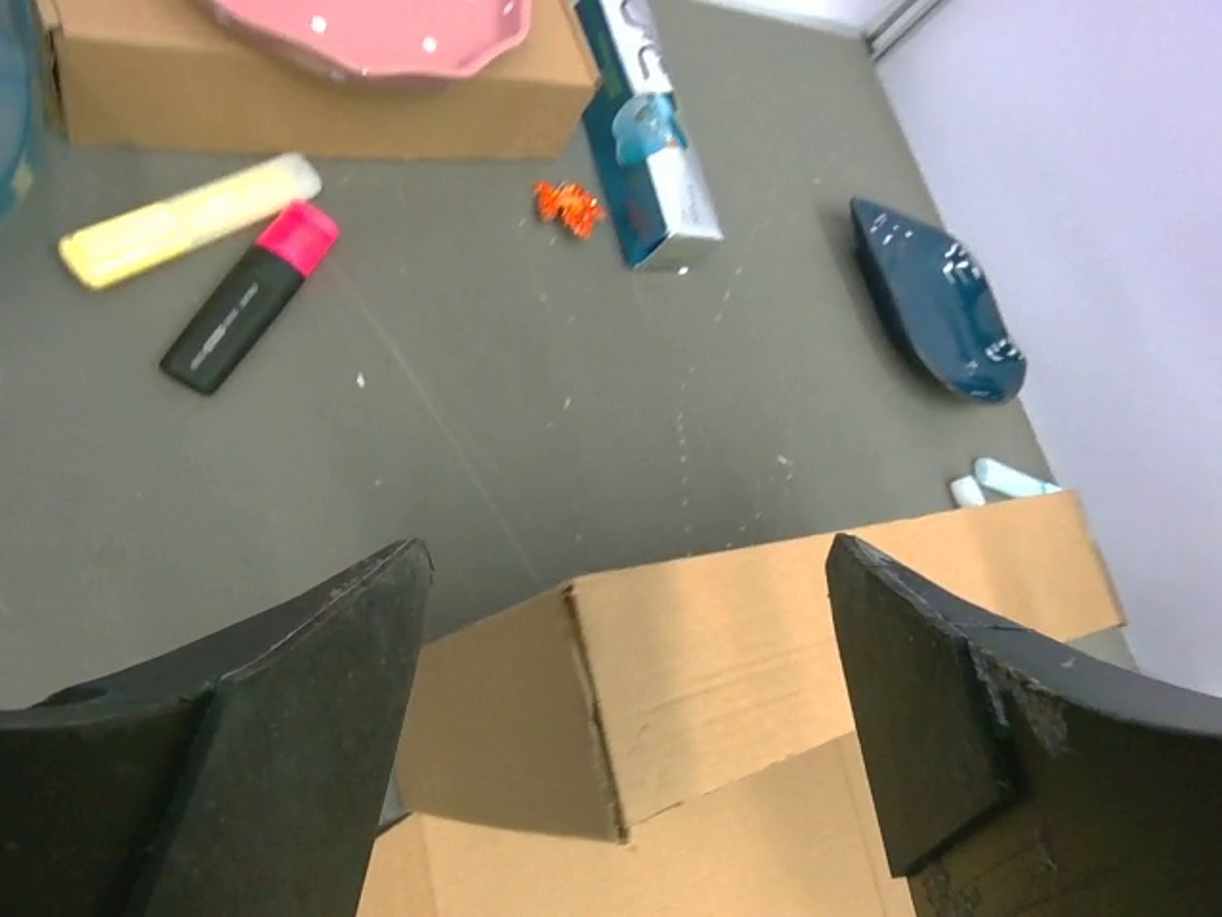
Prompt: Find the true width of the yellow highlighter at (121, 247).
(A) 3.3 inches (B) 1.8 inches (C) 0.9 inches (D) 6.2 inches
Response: C

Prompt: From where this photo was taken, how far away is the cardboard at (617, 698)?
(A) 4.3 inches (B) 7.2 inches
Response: B

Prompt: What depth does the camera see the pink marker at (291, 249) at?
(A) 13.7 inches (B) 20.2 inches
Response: A

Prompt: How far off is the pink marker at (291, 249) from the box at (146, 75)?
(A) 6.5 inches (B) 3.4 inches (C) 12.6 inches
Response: B

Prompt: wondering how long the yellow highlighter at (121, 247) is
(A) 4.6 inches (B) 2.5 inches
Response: A

